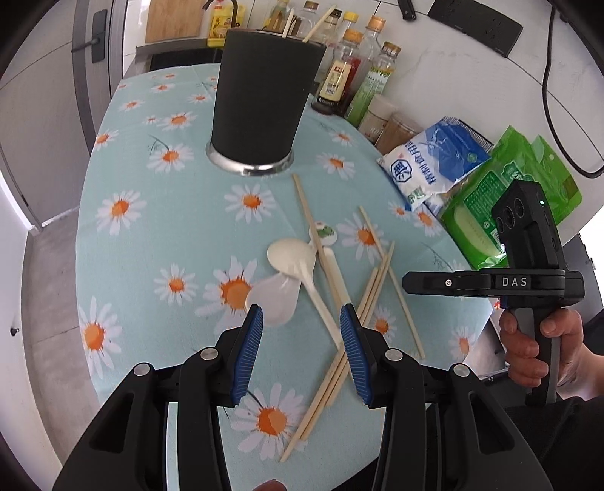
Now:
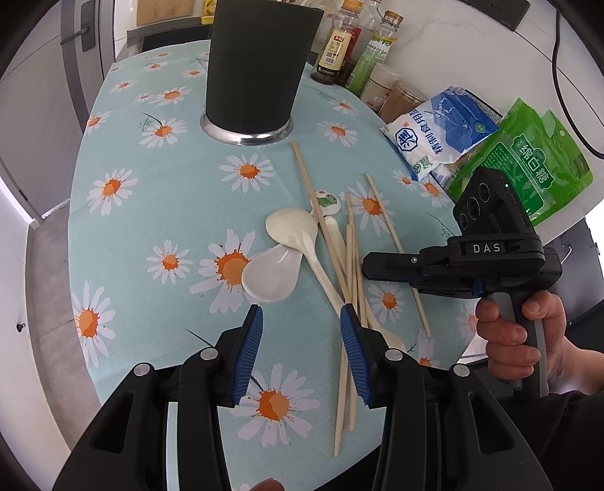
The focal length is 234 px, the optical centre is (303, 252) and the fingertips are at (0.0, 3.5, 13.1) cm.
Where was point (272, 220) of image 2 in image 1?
[273, 249]
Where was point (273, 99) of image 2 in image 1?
[276, 133]
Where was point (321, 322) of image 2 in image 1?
[318, 346]
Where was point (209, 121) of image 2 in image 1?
[214, 150]
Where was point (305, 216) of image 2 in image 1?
[304, 246]
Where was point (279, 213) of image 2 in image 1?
[279, 243]
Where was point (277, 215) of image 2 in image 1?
[278, 245]
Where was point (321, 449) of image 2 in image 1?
[317, 463]
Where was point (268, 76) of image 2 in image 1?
[272, 110]
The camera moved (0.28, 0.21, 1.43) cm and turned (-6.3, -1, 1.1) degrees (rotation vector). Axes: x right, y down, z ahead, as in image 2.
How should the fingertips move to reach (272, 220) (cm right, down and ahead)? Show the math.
In image 1: (273, 249)
Lens distortion: small
With the camera's turn undone = (273, 249) rotated by (6.3, 1, -1.1) degrees = (277, 224)
Shift in x = 277 - 272 = 5 px, too small to triangulate
Depth ≈ 19.3 cm
Right of the camera = (x - centre x) * depth / focal length = (272 - 303) * 19.3 / 234 = -2.6 cm
Down from the camera = (y - centre y) * depth / focal length = (220 - 252) * 19.3 / 234 = -2.6 cm
Offset = (right, down, depth) - fingertips = (-2.6, -2.6, 19.3) - (0.0, 3.5, 13.1) = (-2.6, -6.1, 6.2) cm
Would closing now pinch that exact spot? no
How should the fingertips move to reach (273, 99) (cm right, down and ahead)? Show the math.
In image 1: (276, 133)
Lens distortion: too large to triangulate
Depth ≈ 20.4 cm
Right of the camera ≈ -3.2 cm
Down from the camera ≈ -15.9 cm
Offset = (right, down, depth) - fingertips = (-3.2, -15.9, 20.4) - (0.0, 3.5, 13.1) = (-3.2, -19.4, 7.3) cm
Would closing now pinch that exact spot? no
